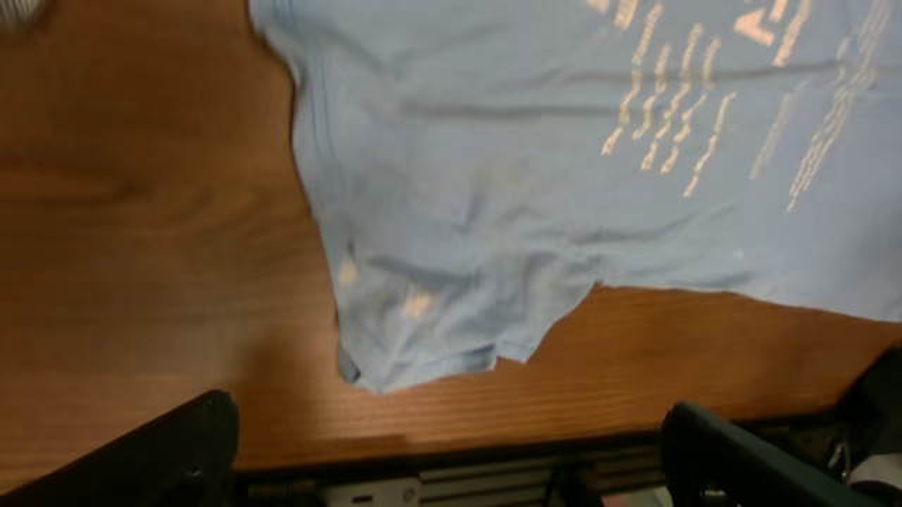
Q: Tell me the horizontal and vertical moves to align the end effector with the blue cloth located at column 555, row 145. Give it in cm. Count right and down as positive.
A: [7.2, 0.0]
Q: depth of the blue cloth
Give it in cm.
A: 31.7
